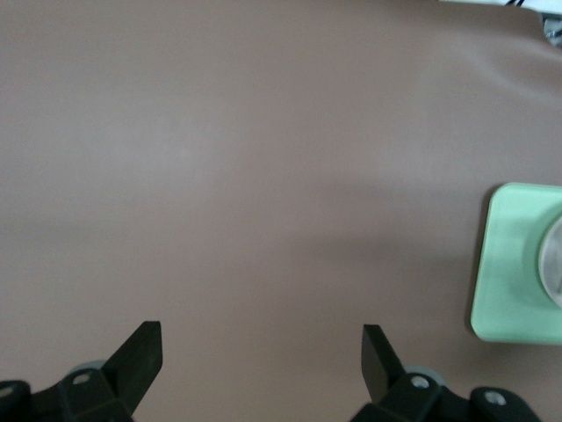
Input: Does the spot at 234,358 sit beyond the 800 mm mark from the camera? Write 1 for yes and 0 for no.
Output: 0
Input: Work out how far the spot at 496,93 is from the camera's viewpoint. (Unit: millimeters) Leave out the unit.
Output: 536
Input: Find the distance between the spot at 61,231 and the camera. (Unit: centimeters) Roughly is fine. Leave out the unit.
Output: 52
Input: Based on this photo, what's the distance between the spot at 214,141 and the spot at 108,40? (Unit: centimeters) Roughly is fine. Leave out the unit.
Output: 21
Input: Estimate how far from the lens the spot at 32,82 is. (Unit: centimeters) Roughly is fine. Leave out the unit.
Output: 50
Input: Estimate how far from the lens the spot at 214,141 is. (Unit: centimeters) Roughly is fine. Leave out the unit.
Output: 52
